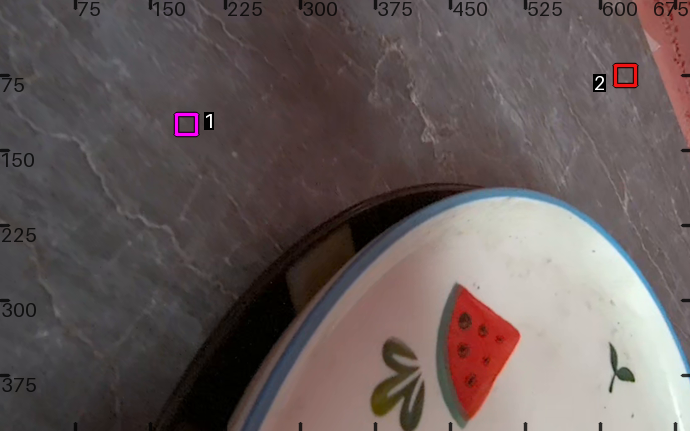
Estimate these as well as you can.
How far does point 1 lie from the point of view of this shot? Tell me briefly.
15.3 cm, roughly.
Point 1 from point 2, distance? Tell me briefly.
Close to 25.4 cm.
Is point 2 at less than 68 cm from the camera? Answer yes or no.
Yes
